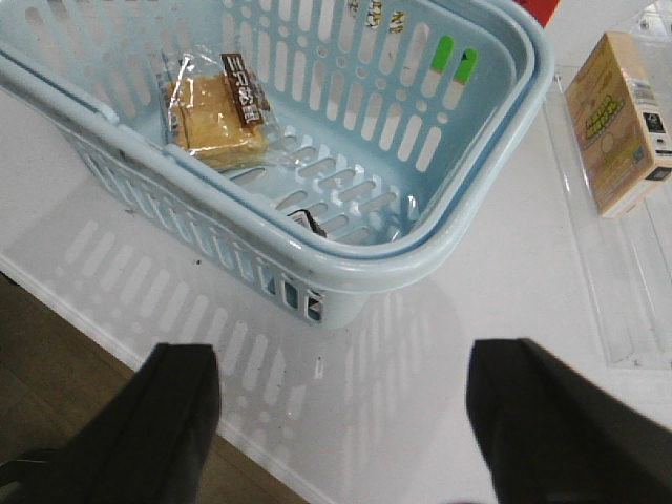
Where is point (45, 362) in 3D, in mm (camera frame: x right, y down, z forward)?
(-611, 262, 1110)

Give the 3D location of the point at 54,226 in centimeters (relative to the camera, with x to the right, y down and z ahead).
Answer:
(-22.8, -1.1, 42.7)

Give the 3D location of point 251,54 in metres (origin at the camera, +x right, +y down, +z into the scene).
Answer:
(-0.074, -0.169, 0.472)

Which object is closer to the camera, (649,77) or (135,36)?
(135,36)

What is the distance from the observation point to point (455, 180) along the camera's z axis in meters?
0.26

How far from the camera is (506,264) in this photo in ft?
1.49

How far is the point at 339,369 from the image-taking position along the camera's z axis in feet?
1.30

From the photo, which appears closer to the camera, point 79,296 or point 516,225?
point 79,296

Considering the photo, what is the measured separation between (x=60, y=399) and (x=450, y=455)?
3.187 ft

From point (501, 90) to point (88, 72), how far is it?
0.30 meters

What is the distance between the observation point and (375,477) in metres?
0.36

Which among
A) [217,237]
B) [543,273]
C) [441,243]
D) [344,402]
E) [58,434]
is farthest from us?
[58,434]

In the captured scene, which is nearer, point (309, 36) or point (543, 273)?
point (309, 36)

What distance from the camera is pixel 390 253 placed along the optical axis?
9.18 inches

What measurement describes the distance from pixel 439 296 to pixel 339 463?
153 mm

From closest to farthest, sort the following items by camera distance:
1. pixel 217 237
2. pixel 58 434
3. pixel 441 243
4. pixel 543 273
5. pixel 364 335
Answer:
pixel 441 243
pixel 217 237
pixel 364 335
pixel 543 273
pixel 58 434

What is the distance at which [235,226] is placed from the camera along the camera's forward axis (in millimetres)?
239

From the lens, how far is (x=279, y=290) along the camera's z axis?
36.6 centimetres

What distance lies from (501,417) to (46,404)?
1198 millimetres

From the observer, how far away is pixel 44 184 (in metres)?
0.44

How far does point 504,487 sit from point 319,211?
369 millimetres

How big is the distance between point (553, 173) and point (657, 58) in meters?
0.13

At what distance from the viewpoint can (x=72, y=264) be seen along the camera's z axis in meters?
0.41
